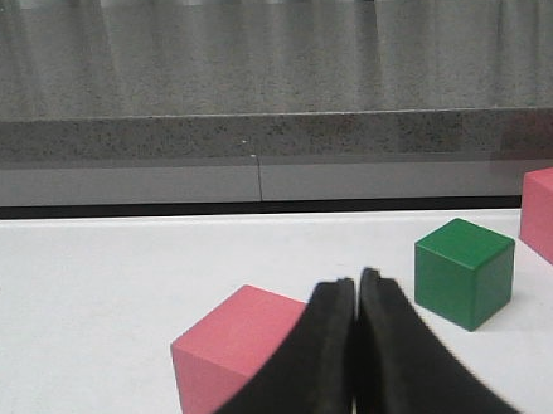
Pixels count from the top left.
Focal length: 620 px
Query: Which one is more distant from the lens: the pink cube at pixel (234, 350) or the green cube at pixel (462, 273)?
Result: the green cube
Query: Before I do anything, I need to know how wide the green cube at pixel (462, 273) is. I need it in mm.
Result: ~72 mm
